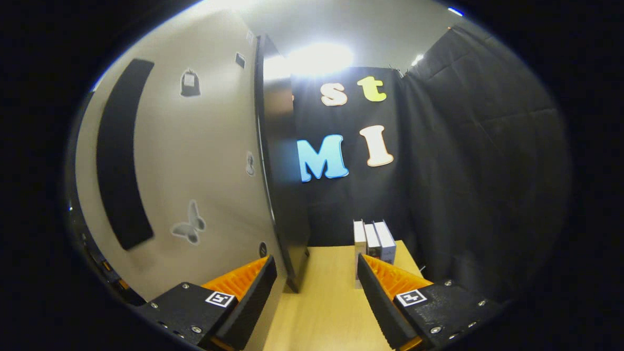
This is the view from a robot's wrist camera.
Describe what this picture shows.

A fisheye view past a two-fingered gripper shows a light wooden surface with a few book-like objects standing at the back, black drapes with colourful letters on them, and a pale panel with a butterfly decoration on the left.

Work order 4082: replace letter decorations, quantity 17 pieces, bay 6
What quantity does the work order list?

17 pieces

depth of pixel (410, 281)

0.077 m

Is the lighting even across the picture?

No, there is a bright glare near the top while the edges are very dark.

Compared with pixel (401, 292), is the point @ (190, 162) closer to the camera? Yes or no?

No

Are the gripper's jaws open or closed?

The gripper's jaws are open, with a gap between them.

